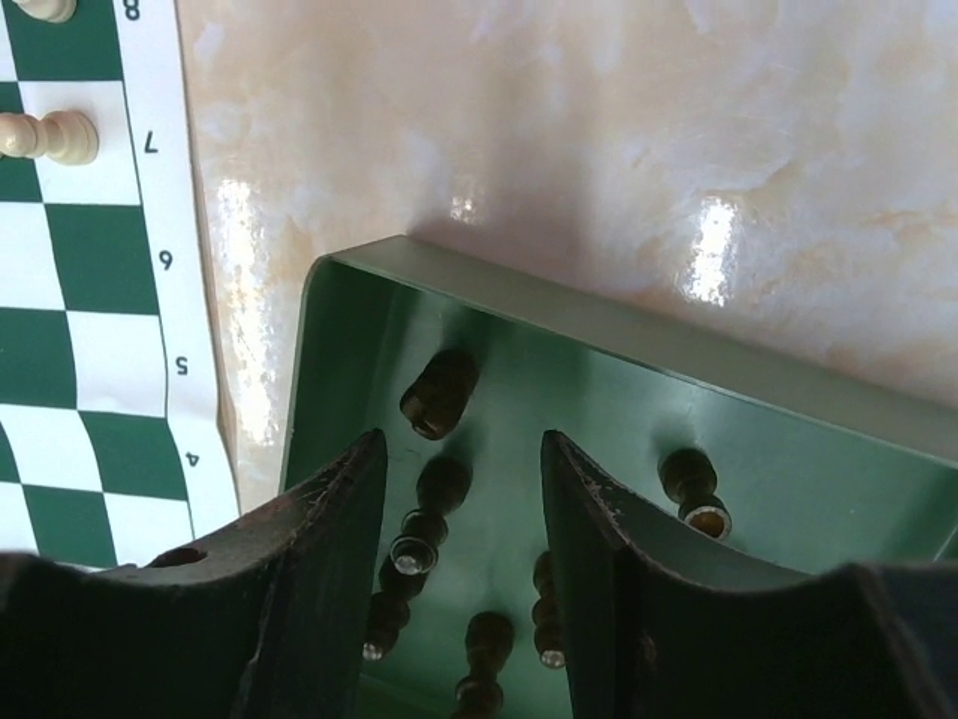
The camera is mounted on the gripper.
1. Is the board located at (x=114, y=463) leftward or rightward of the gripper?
left
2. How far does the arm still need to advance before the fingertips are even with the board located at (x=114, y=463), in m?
That'd be 0.035 metres.
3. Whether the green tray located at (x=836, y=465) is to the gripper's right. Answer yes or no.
yes
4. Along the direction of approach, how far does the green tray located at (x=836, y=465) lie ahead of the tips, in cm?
Roughly 1.2 centimetres.
